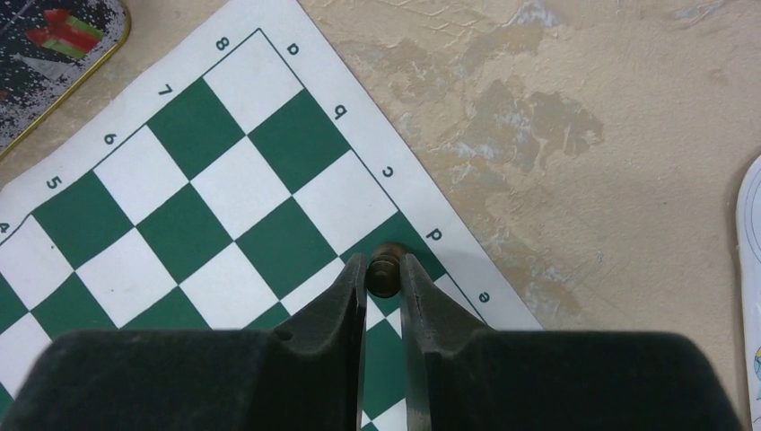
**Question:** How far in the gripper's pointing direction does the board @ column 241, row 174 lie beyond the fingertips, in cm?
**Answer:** 5.5

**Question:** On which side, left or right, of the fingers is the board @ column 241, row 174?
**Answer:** left

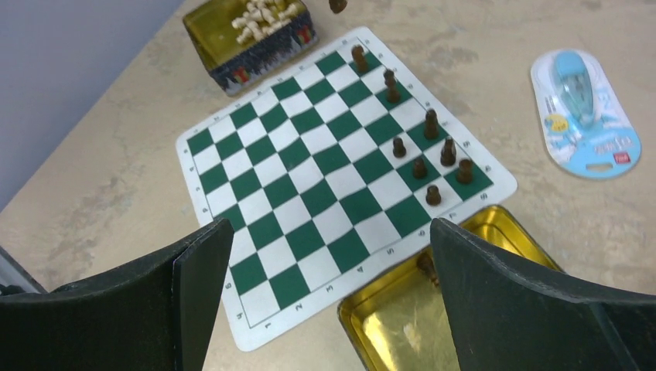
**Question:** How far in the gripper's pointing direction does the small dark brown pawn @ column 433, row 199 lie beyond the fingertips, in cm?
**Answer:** 12.7

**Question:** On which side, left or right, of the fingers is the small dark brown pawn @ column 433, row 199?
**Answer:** right

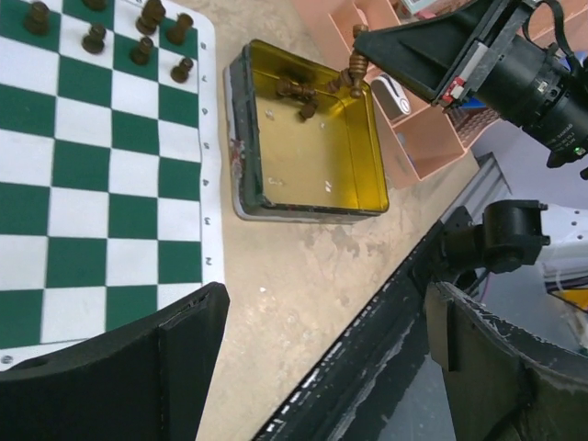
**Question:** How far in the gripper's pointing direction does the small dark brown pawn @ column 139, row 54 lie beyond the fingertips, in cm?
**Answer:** 25.9

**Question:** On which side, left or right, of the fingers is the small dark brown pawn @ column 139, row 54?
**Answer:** left

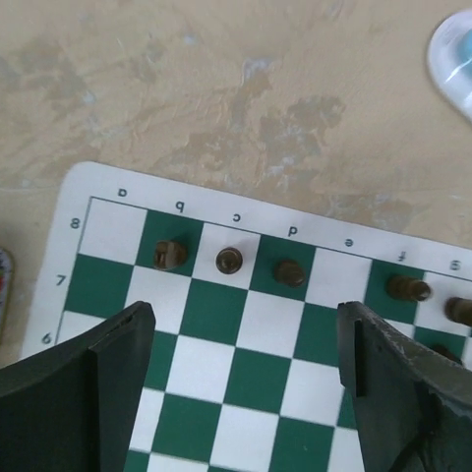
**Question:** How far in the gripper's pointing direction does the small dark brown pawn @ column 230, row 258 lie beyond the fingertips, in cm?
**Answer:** 8.8

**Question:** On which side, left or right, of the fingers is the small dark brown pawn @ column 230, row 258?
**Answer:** left

